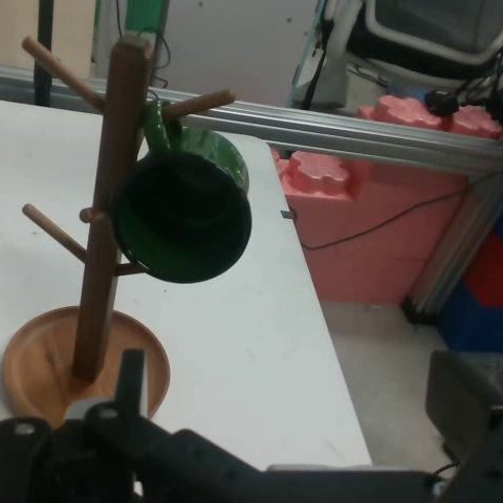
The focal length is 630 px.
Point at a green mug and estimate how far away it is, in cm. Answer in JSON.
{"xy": [180, 210], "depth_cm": 48.3}
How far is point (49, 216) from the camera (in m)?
0.75
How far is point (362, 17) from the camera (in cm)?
172.5
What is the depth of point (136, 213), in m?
0.44
